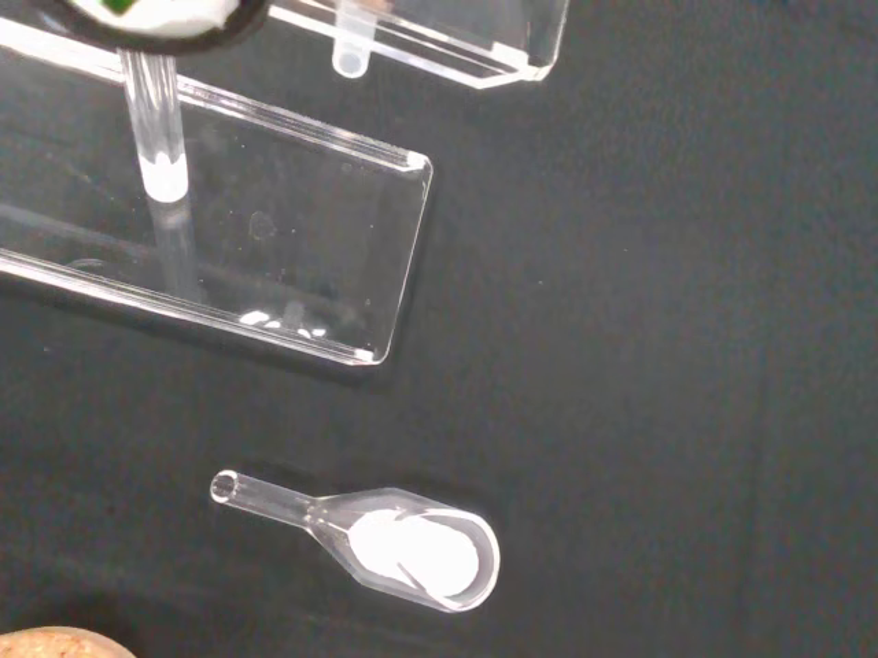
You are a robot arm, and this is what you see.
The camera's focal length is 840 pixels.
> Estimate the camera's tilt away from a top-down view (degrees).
22
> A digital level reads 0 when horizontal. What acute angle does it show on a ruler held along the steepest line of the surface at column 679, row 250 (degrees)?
0
